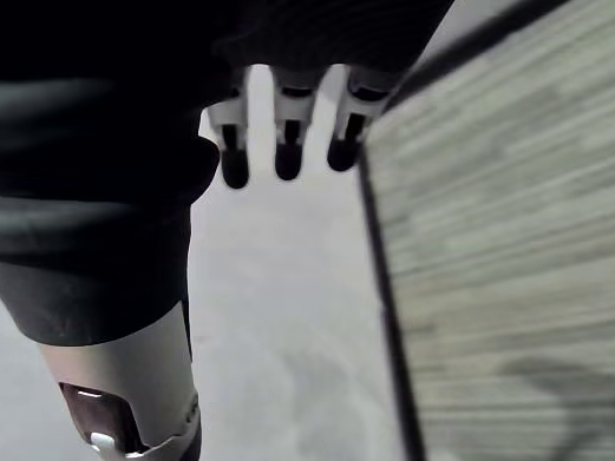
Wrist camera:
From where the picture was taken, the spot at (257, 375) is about 42.7 centimetres away.
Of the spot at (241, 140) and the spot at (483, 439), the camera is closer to the spot at (241, 140).
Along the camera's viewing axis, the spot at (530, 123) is 55.5 centimetres out.
